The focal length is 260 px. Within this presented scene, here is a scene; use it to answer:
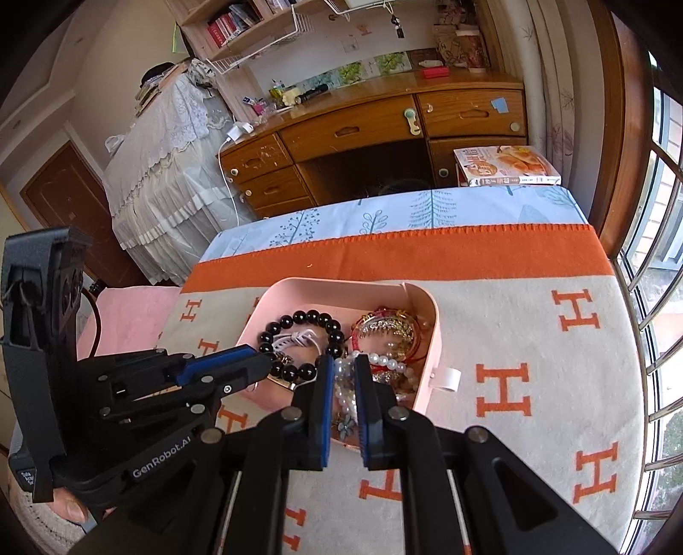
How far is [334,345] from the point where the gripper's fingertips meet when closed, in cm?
9.4

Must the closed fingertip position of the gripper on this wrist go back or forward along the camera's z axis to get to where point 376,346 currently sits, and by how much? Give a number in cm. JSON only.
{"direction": "forward", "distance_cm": 9.9}

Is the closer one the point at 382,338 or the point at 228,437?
the point at 228,437

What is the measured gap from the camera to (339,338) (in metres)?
0.230

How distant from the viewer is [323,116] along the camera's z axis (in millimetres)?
711

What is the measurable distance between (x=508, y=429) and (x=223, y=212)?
4.278ft

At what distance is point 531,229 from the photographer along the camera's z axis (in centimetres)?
23.6

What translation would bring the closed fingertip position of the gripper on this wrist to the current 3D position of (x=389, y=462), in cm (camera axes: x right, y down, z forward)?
(1.3, 1.4, -6.3)

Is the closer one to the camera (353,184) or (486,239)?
(486,239)

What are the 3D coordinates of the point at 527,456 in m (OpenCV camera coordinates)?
(0.136, 0.119, 0.127)

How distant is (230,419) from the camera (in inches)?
9.46

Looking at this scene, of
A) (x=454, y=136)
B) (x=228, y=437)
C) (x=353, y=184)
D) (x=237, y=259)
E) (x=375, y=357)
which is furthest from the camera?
(x=353, y=184)

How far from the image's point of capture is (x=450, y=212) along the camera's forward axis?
30.1 cm

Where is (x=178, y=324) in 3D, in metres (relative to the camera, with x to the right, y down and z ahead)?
(-0.281, 0.051, 0.383)

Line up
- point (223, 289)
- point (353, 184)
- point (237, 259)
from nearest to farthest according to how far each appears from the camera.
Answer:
point (223, 289) < point (237, 259) < point (353, 184)

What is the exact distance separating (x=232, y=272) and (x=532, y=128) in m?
0.881

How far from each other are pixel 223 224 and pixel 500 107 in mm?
1231

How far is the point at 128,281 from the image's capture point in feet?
7.758

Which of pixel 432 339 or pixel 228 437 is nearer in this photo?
pixel 228 437

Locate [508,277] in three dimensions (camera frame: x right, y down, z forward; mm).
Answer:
(162, -16, 218)

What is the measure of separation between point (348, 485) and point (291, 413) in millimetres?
145

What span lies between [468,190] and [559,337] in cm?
23.6

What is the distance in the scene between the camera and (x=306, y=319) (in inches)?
10.60

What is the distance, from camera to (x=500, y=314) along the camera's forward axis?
0.664ft

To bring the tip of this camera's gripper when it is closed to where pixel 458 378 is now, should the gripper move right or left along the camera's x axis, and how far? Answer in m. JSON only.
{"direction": "right", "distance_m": 0.080}

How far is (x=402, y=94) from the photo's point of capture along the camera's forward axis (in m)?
0.583

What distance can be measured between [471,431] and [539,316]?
18.1 cm
